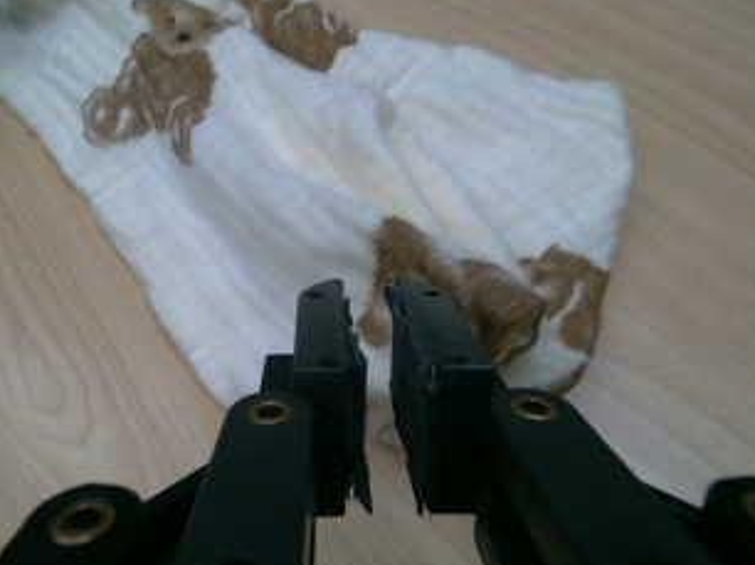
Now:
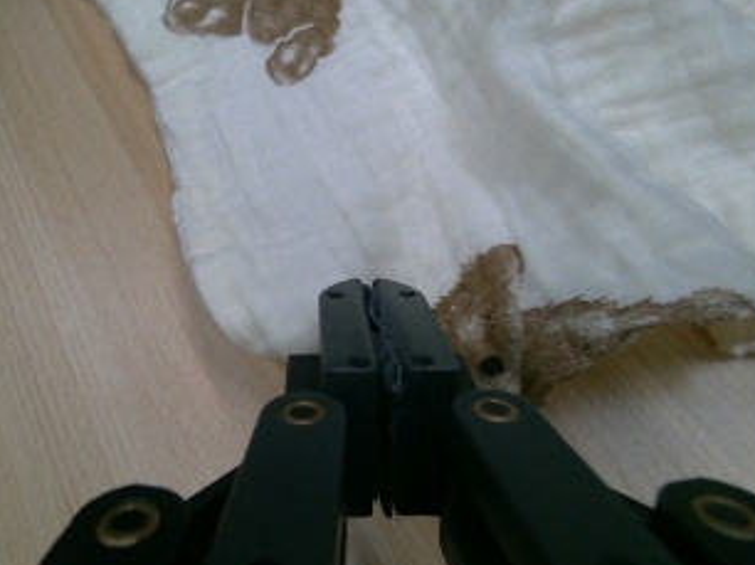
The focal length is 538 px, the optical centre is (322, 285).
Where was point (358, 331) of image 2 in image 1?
on the gripper
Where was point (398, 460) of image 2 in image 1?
on the gripper
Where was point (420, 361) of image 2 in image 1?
on the gripper
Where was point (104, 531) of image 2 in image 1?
on the gripper
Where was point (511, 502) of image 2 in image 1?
on the gripper
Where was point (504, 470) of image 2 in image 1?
on the gripper
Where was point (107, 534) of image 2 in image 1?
on the gripper
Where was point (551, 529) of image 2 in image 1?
on the gripper
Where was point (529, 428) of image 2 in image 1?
on the gripper
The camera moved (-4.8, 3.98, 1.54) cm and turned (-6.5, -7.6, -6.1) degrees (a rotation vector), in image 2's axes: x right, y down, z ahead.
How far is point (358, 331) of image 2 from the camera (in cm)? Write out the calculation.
Same point in image 1: it moves with the camera, so can't triangulate
Depth by eye ~ 8.6 cm
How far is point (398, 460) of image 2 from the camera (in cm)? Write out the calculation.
Same point in image 1: it moves with the camera, so can't triangulate
Depth by eye ~ 7.5 cm
